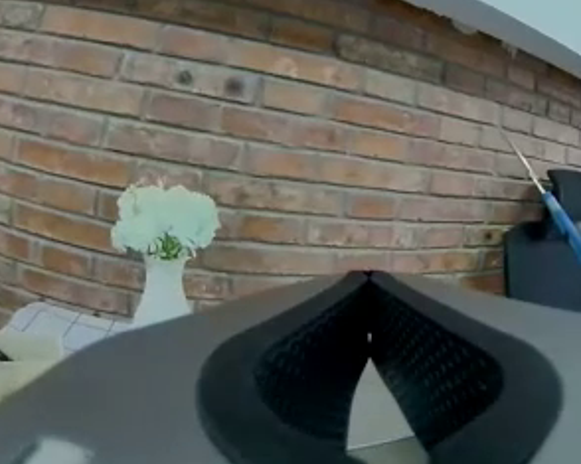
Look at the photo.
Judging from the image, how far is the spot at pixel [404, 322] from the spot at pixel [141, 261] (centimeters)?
Around 54.2cm.
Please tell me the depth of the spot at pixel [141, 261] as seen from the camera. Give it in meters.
Around 0.545m.
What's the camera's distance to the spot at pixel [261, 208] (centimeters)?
Around 53.8cm.
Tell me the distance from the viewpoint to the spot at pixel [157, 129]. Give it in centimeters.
Around 47.6cm.
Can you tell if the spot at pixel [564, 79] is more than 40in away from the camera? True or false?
False.
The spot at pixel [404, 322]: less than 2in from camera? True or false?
False.
